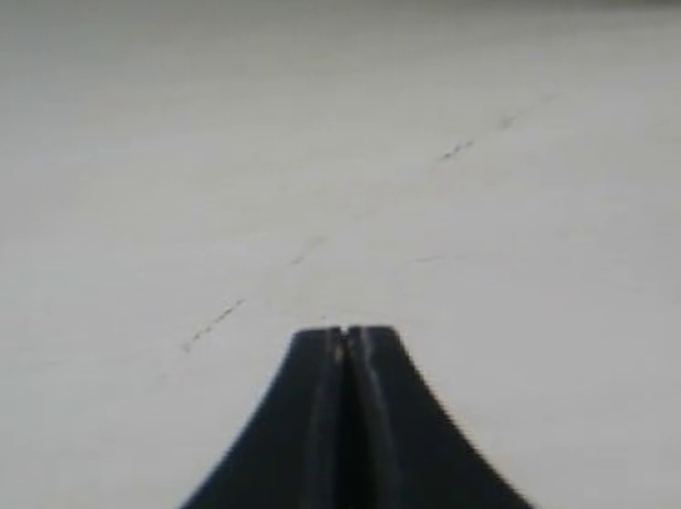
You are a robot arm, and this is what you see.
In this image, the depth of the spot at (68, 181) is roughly 42.3 cm.
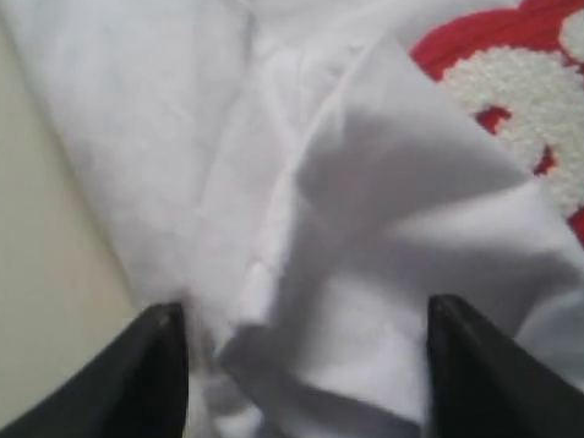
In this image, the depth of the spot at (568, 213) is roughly 14.7 cm.
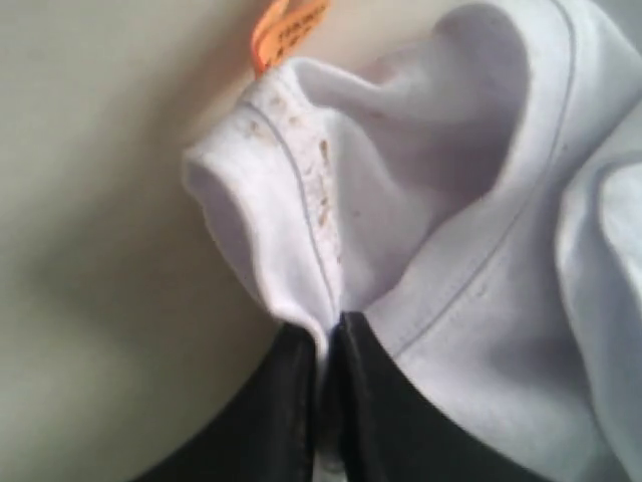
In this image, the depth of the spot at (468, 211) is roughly 13.4 cm.
